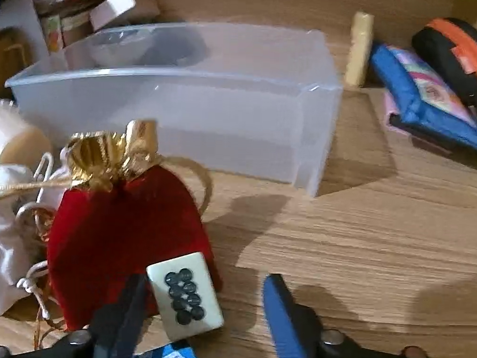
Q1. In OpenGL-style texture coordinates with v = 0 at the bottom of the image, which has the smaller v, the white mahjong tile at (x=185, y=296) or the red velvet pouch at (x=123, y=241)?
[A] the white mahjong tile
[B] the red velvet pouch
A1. A

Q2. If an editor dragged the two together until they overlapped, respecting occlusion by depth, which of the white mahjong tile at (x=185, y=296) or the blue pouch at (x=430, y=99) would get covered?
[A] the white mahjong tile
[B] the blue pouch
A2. B

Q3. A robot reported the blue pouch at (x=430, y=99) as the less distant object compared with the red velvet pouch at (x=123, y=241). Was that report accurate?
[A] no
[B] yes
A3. A

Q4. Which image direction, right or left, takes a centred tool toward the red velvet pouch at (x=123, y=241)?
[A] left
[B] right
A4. A

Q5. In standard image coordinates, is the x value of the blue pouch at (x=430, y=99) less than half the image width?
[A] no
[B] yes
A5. A

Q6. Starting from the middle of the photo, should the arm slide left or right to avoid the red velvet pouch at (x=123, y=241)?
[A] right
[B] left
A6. A

